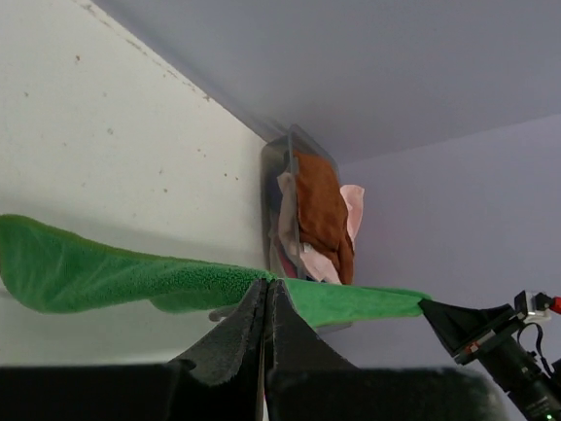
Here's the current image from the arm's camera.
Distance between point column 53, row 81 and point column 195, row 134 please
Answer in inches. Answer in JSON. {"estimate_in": 9.3}
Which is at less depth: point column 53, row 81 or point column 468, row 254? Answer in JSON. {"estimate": "point column 53, row 81"}
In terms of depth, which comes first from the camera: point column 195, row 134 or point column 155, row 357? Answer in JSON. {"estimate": "point column 155, row 357"}
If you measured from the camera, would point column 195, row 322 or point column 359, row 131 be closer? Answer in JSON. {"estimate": "point column 195, row 322"}
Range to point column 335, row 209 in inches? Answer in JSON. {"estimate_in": 31.2}
